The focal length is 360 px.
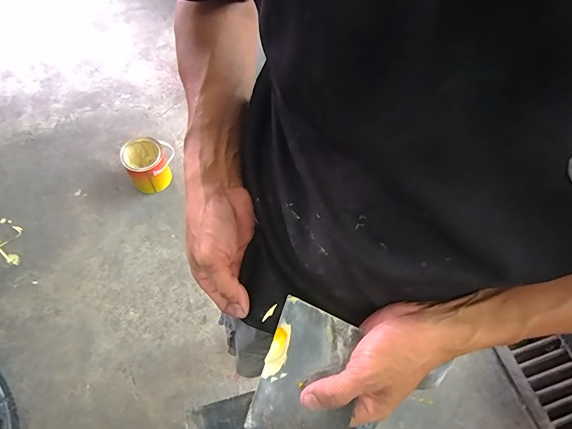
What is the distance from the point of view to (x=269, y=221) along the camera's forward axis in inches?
14.48

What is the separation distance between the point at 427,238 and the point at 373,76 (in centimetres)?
13.0

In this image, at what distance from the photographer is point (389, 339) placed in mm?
283

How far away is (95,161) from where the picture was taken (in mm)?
1482

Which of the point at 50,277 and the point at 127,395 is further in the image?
the point at 50,277

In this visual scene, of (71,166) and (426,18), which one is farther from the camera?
(71,166)

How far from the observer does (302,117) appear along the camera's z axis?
256 millimetres

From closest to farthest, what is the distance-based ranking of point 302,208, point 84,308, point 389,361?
point 389,361 < point 302,208 < point 84,308

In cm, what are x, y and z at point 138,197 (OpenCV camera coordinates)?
(-59.9, -6.7, 142.5)

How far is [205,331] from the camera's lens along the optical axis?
1.216 meters

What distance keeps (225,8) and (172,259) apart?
3.556ft

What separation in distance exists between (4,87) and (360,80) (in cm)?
206.1

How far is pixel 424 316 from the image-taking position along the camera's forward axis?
11.89 inches

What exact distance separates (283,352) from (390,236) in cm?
14.2

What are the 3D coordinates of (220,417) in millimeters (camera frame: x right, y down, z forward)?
(-63, 195, 327)

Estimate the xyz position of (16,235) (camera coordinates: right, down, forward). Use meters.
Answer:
(-1.033, 0.081, 1.306)

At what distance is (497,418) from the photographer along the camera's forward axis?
1186 millimetres

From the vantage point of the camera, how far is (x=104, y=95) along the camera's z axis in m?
1.661

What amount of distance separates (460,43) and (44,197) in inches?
62.90

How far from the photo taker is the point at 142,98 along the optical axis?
1691mm

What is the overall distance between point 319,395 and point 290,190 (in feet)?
0.599

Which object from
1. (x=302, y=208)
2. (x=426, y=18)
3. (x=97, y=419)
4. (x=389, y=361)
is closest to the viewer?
(x=426, y=18)

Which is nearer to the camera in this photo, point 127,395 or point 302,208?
point 302,208
